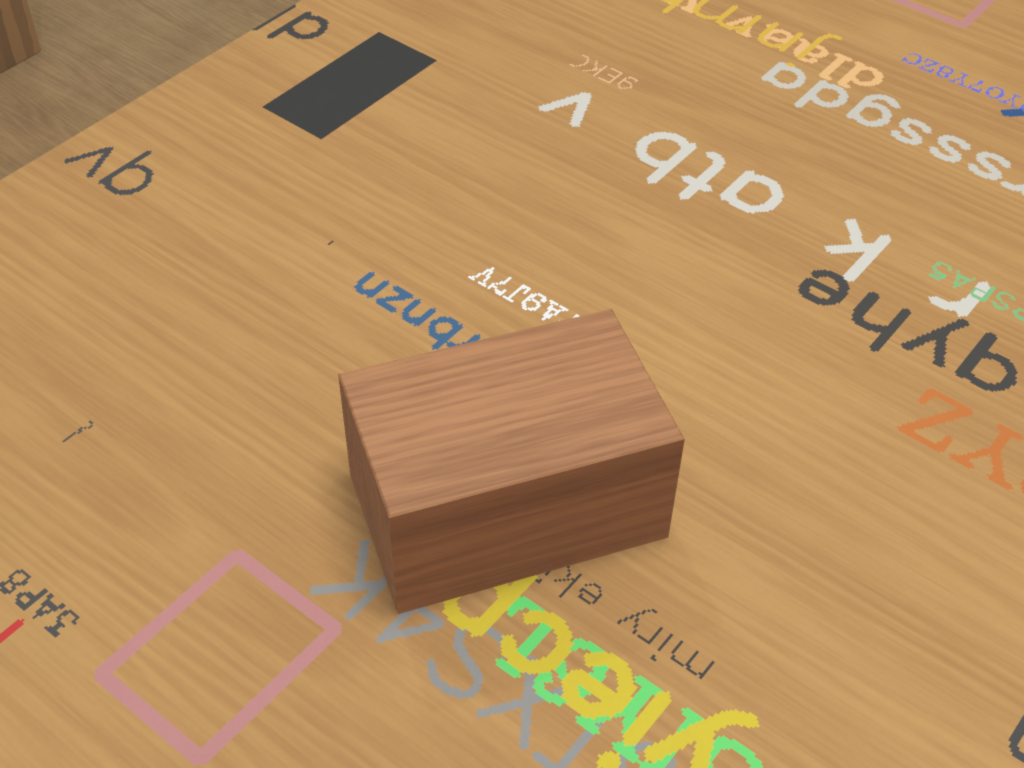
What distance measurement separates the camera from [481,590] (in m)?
0.24

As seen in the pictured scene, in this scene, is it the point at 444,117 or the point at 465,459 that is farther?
the point at 444,117

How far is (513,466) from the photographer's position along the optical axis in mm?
219

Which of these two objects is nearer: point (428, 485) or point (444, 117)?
point (428, 485)

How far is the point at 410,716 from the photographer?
22.1cm

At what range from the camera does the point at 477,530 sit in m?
0.22

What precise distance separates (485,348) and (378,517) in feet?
0.12

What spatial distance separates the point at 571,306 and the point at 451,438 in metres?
0.07

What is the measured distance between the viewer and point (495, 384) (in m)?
0.23

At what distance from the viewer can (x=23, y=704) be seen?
22.1 cm

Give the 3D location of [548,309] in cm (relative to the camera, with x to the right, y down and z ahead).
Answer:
(0.8, -1.6, 28.4)

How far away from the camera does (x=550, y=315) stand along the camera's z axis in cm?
28.3

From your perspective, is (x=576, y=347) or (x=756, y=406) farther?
(x=756, y=406)

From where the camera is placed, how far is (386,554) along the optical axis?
22.8 cm

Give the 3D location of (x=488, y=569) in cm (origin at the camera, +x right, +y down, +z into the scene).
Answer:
(-0.4, 3.2, 23.2)

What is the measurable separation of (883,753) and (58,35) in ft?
5.77

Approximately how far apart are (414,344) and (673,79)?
0.11 metres

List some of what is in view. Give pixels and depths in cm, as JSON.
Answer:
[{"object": "block", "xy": [509, 457], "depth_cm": 22.1}]
